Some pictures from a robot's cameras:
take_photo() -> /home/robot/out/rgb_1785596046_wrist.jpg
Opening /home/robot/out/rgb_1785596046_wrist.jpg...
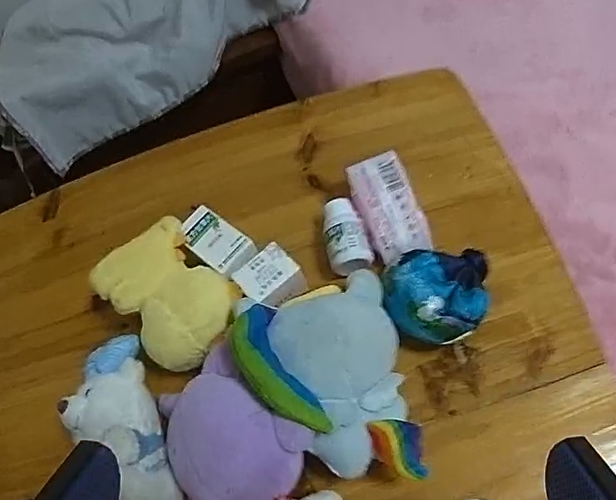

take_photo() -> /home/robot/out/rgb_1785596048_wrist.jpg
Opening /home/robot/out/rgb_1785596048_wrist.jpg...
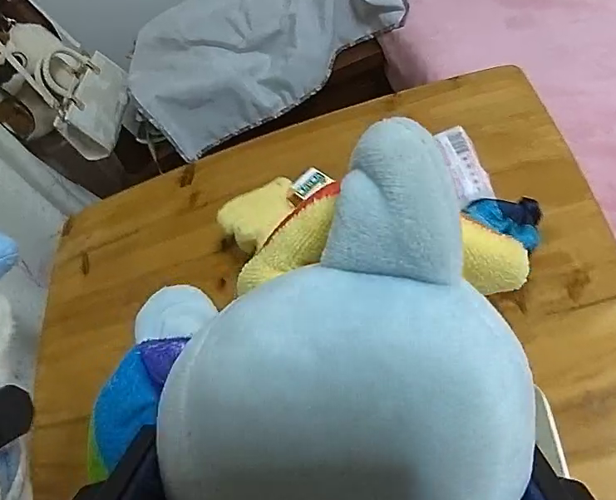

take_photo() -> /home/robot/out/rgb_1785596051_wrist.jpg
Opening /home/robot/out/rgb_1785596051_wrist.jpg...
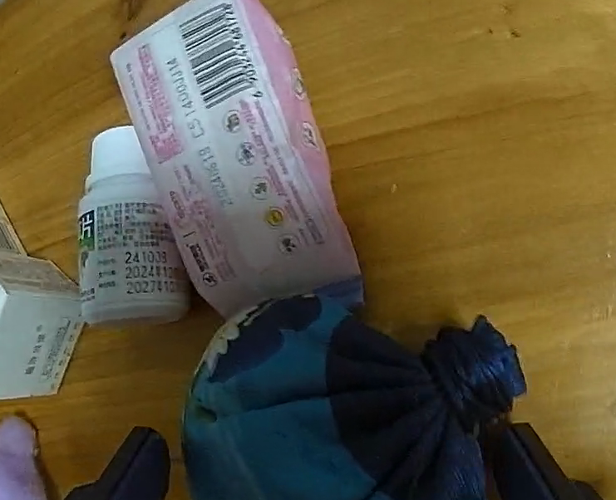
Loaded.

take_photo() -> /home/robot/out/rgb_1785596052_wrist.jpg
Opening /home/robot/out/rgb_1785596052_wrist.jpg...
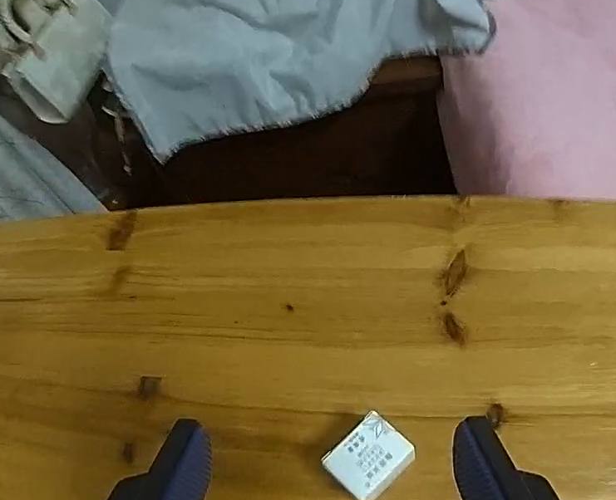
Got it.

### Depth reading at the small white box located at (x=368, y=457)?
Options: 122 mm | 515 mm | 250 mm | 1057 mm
250 mm

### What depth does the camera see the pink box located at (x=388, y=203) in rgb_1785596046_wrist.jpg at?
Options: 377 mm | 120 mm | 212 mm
377 mm

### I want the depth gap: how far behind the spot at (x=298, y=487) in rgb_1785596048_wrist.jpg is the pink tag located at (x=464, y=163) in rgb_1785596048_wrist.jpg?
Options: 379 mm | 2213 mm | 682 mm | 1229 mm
379 mm

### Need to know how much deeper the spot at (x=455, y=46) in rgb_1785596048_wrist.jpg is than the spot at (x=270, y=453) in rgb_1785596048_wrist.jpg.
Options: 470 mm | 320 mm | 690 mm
690 mm

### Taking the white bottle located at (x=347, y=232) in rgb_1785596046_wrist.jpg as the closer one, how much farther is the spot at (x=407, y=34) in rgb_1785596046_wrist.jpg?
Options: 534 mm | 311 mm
311 mm

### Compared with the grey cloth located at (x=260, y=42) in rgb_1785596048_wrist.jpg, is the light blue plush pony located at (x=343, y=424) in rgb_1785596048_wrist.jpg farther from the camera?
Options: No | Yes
No

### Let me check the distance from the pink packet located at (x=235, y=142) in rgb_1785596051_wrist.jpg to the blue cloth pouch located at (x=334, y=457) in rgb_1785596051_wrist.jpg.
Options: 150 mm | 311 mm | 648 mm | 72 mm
72 mm

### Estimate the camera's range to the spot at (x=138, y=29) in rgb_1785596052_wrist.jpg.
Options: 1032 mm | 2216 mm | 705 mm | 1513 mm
705 mm

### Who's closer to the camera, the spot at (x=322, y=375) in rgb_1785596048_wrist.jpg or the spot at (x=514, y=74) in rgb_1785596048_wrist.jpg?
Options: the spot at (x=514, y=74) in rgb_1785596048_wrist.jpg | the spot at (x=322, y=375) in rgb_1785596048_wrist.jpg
the spot at (x=322, y=375) in rgb_1785596048_wrist.jpg

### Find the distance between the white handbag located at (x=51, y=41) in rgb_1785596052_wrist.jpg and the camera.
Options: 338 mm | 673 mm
673 mm

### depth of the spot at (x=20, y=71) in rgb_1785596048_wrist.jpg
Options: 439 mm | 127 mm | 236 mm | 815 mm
815 mm

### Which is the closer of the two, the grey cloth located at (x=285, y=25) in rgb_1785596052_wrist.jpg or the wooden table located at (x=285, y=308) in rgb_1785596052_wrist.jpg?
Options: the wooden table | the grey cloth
the wooden table

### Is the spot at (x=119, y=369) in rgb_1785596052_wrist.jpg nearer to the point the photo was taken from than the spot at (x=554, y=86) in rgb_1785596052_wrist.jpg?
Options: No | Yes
Yes

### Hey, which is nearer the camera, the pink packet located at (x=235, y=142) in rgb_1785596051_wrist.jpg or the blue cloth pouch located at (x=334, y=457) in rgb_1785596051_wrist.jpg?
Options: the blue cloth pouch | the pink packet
the blue cloth pouch

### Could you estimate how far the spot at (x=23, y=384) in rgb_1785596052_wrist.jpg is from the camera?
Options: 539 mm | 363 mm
363 mm

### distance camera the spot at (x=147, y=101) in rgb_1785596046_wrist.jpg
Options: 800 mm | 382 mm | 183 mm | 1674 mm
800 mm

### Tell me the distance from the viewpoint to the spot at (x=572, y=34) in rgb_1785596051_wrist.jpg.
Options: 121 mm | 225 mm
121 mm

